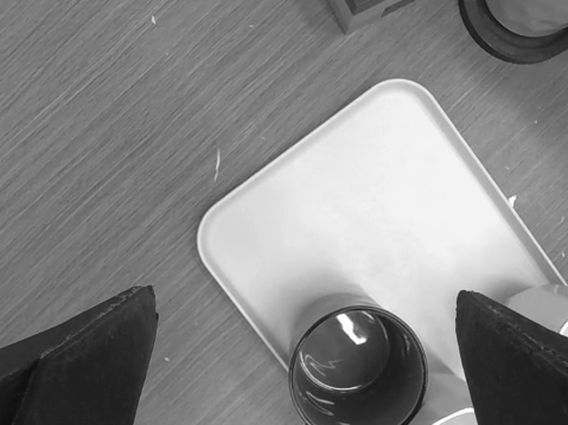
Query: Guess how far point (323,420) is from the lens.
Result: Approximately 33.7 cm.
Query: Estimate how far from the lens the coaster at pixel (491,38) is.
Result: Approximately 40.2 cm.
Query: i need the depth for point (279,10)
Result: Approximately 41.4 cm.
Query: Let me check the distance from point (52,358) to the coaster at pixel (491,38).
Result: Approximately 40.7 cm.
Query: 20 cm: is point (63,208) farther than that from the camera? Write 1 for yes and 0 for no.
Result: 1
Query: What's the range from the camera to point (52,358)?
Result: Approximately 9.2 cm.
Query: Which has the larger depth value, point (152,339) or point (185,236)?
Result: Point (185,236).
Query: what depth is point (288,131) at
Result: Approximately 41.3 cm.
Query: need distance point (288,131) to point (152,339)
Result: Approximately 28.6 cm.
